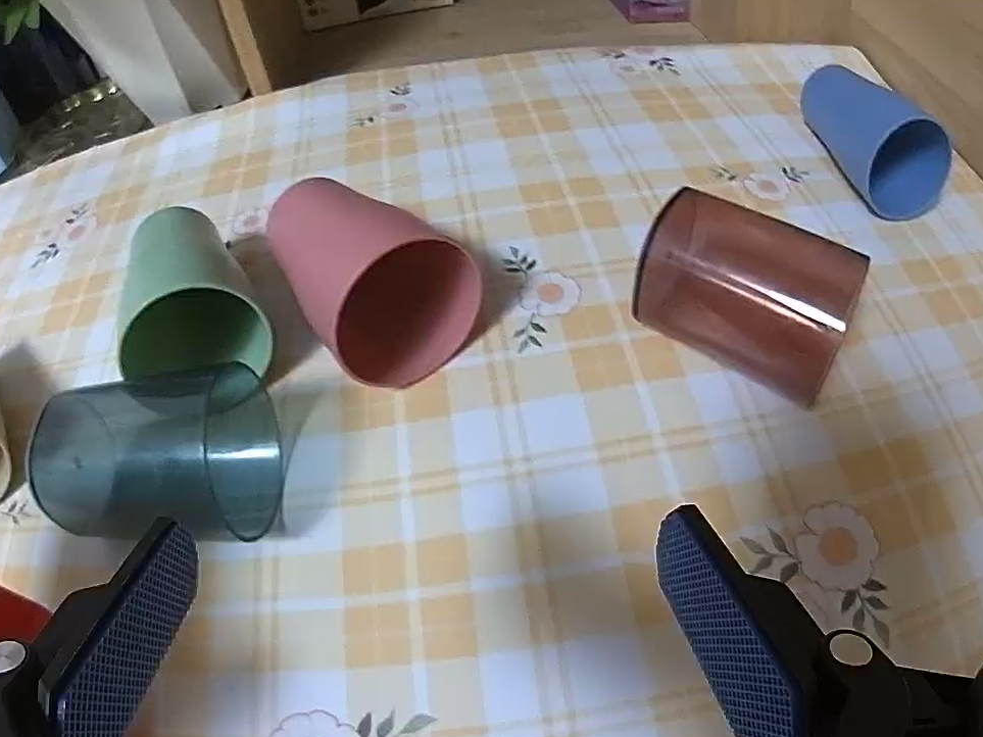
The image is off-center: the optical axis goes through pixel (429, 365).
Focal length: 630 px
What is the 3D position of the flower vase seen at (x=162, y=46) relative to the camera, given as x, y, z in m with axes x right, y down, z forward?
(-0.221, -0.268, 0.461)
